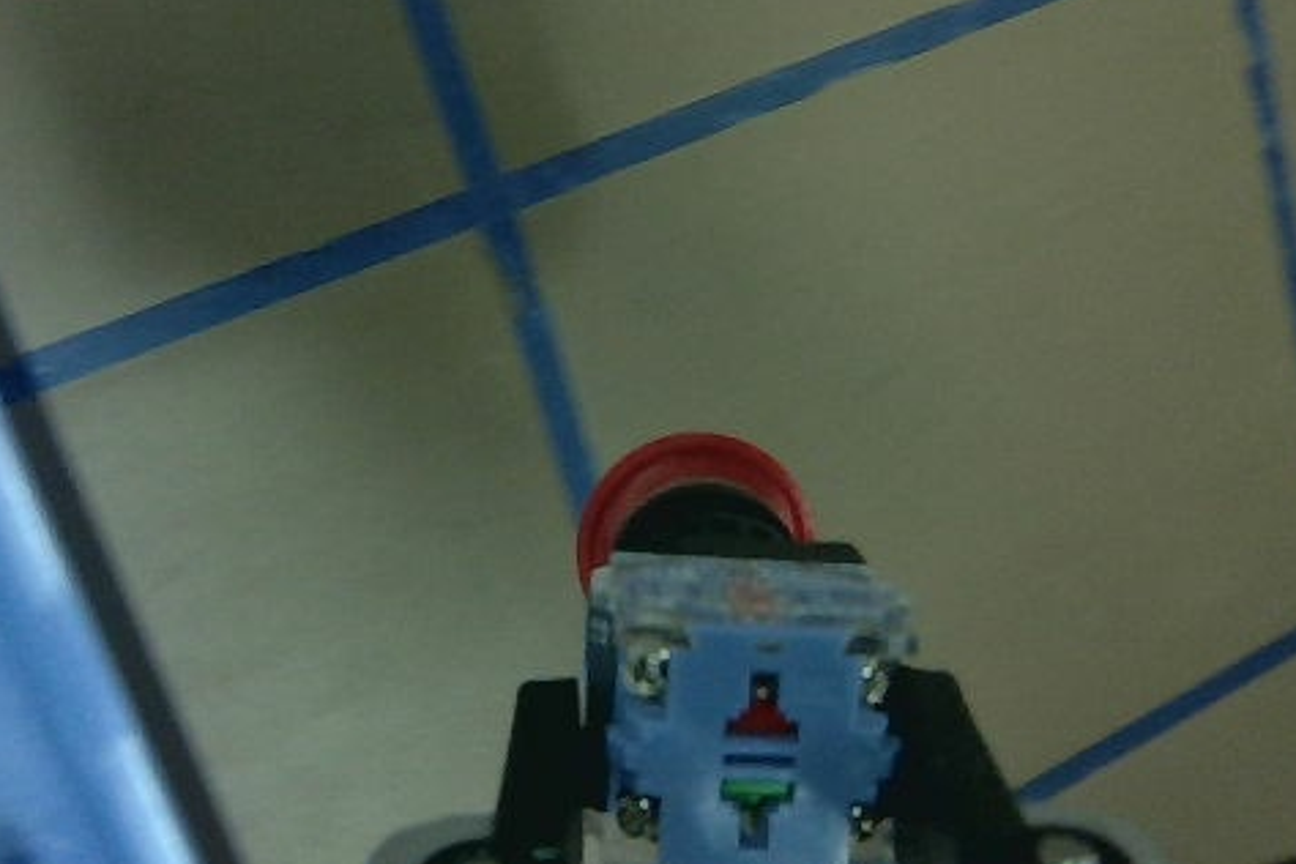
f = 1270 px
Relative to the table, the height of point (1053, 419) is 0.0 inches.
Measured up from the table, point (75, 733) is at 0.8 inches.
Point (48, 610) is 0.7 inches above the table.
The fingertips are 7.2 inches off the table.
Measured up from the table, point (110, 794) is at 0.9 inches.
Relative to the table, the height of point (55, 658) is 0.8 inches.
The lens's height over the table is 12.8 inches.
